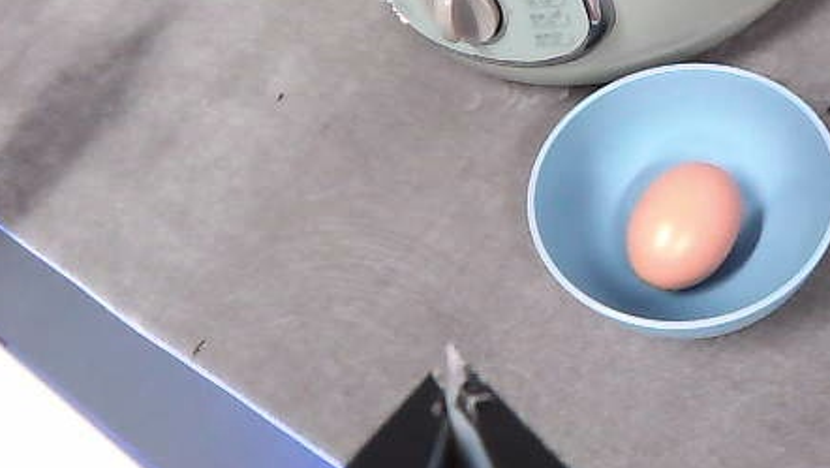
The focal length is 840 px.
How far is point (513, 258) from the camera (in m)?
0.41
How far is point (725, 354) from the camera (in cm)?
35.4
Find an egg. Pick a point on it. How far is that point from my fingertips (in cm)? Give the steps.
Where the fingertips would meet: pixel (453, 392), depth ≈ 13.4 cm
Egg: pixel (684, 226), depth ≈ 34.4 cm
Forward = object depth - fingertip depth = 34.4 - 13.4 = 21.0 cm
Right of the fingertips ≈ 9.3 cm
Down from the fingertips ≈ -2.7 cm
Straight-line distance = sqrt(forward^2 + right^2 + down^2) = sqrt(21.0^2 + 9.3^2 + (-2.7)^2) = 23.1 cm
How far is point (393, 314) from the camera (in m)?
0.41
